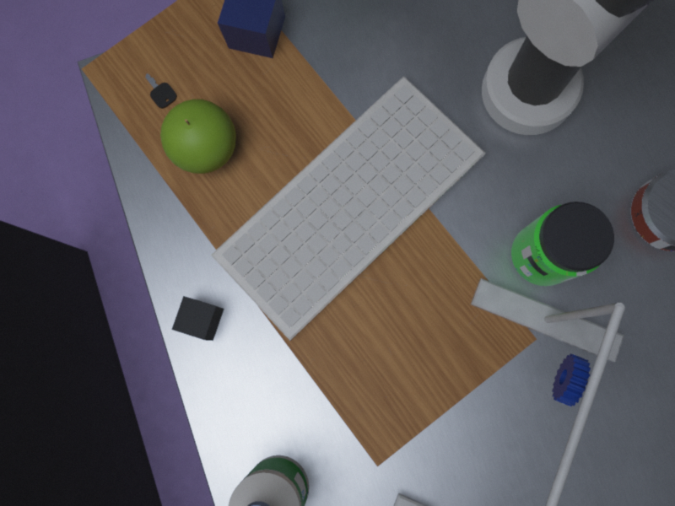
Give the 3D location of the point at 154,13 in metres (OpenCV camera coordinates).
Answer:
(-0.478, -0.626, 1.540)

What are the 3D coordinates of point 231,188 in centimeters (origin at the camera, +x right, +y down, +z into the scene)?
(-12.2, -7.4, 67.9)

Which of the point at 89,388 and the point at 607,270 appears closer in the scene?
the point at 607,270

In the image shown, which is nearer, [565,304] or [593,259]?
[593,259]

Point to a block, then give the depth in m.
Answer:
(197, 319), 0.620 m

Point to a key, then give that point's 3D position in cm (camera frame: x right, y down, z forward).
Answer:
(161, 93), at (-20.8, -18.9, 69.8)

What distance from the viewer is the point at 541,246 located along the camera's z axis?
0.553 metres

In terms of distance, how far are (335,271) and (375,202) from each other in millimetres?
89

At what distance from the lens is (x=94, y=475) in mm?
1100

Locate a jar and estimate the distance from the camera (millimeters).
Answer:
(563, 244), 541 millimeters

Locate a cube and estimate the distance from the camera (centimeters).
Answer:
[252,25], 65.0 centimeters

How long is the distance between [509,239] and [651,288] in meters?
0.161

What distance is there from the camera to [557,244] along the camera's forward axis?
21.30 inches

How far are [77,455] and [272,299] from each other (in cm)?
66.1

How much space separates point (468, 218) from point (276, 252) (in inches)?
8.63

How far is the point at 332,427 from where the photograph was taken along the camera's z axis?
0.633 metres

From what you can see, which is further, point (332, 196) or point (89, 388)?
point (89, 388)

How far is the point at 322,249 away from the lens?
647mm

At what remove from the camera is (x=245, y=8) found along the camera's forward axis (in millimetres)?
654

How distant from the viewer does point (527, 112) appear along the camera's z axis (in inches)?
25.38

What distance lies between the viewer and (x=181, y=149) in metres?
0.618
